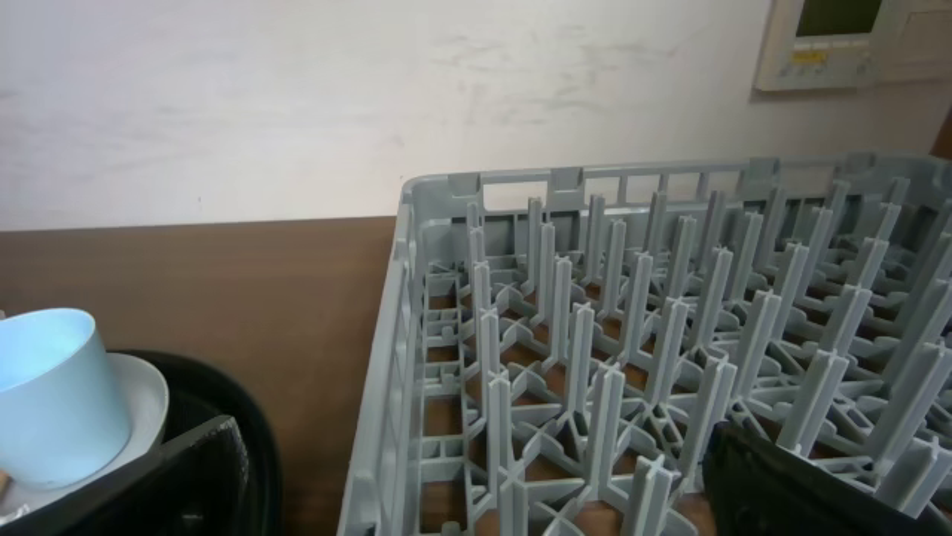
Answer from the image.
- What distance is the blue cup at (64, 411) from the robot's fingertips? A rough figure will do. Tell me briefly.
- It's 0.27 m.
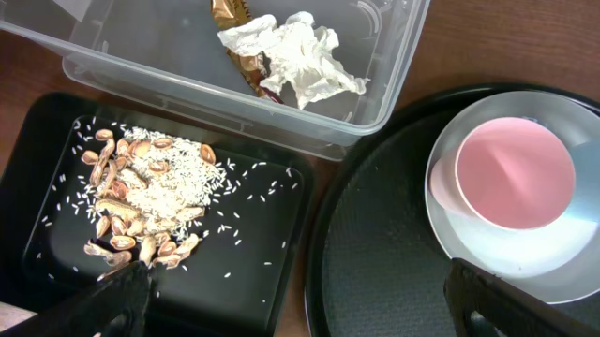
- What distance is the cup at (502, 181) from the robot's fingertips? A rough figure will do. Tell me briefly.
- It's 0.22 m.
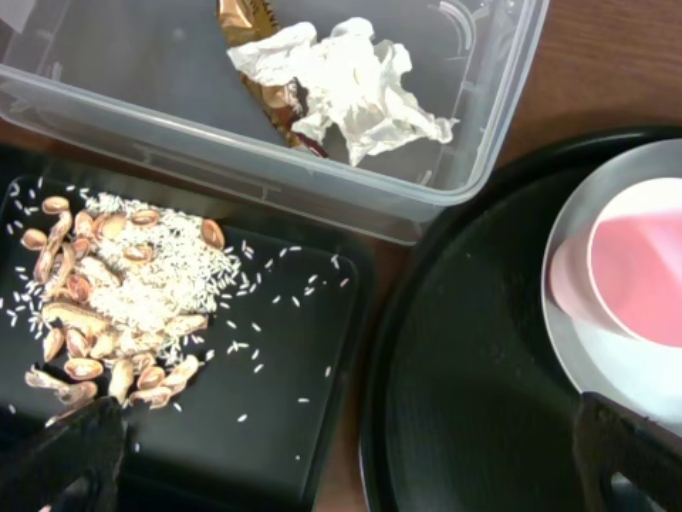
- What distance is the white napkin at (347, 70) from the robot's fingertips? A rough figure will do. Tell me briefly.
- It's 0.22 m.
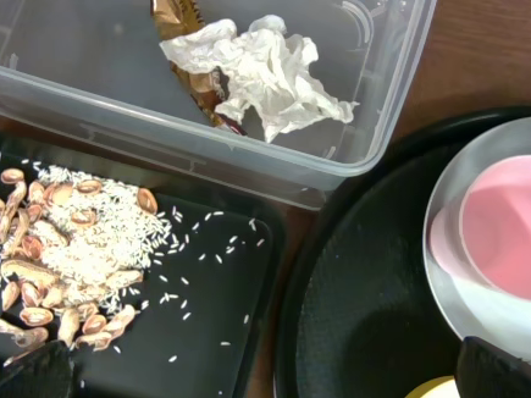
- What distance is the cup at (524, 232) from the robot's fingertips? A rough figure will do. Tell me briefly.
- It's 0.23 m.
